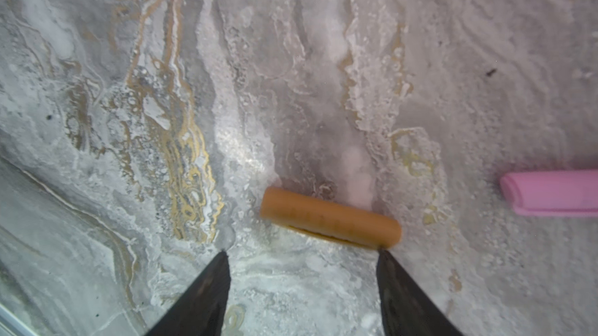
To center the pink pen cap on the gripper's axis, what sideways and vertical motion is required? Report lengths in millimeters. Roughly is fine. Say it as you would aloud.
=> right: ninety-five millimetres, up: thirty-four millimetres
